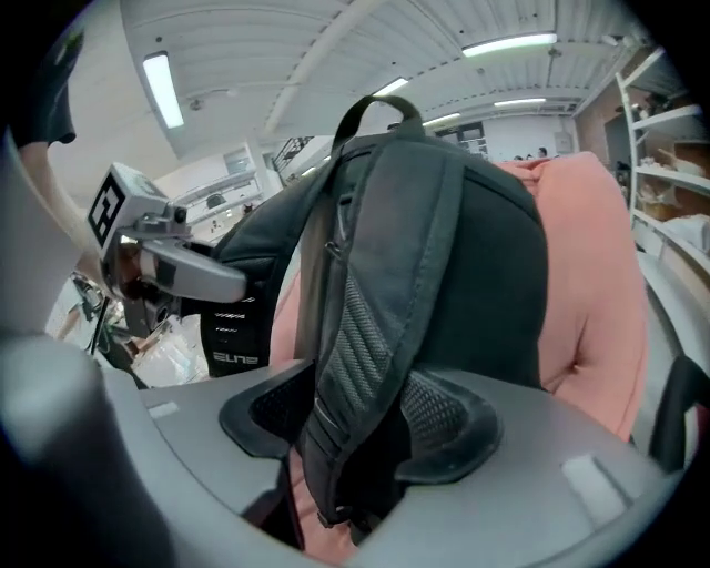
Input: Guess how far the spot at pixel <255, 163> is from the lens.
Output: About 2.72m
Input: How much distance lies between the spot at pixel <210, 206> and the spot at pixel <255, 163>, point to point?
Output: About 1.32m
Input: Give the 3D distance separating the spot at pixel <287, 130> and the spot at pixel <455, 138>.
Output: About 5.77m
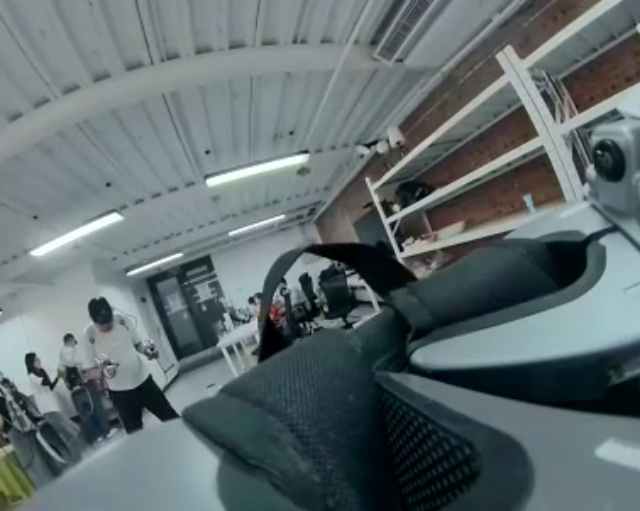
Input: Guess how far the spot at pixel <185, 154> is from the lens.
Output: About 2.71m
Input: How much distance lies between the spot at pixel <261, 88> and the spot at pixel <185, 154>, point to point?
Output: About 1.21m
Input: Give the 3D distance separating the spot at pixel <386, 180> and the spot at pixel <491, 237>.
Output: About 1.28m
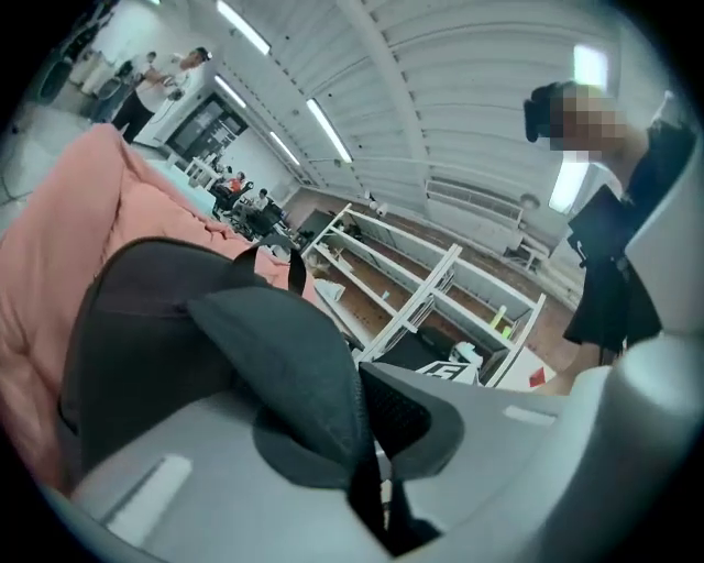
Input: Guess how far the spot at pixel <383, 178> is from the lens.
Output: About 3.05m
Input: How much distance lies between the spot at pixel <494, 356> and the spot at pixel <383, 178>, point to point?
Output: About 3.47m
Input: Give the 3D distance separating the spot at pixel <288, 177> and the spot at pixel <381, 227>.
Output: About 4.69m
